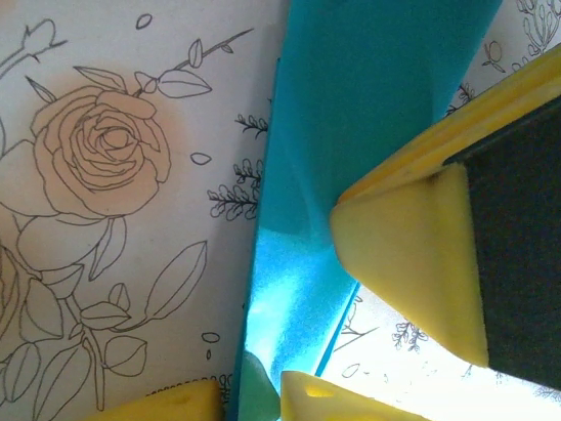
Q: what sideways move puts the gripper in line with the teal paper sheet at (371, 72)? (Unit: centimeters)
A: The side offset from the fingertips to the teal paper sheet at (371, 72) works out to 3.3 cm right.
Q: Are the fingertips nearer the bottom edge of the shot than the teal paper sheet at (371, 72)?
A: Yes.
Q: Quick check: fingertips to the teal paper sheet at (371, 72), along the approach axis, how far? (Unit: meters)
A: The forward distance from the fingertips along the gripper's axis to the teal paper sheet at (371, 72) is 0.045 m.
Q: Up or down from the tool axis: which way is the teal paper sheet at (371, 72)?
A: In the tool frame, the vertical direction toward the teal paper sheet at (371, 72) is up.
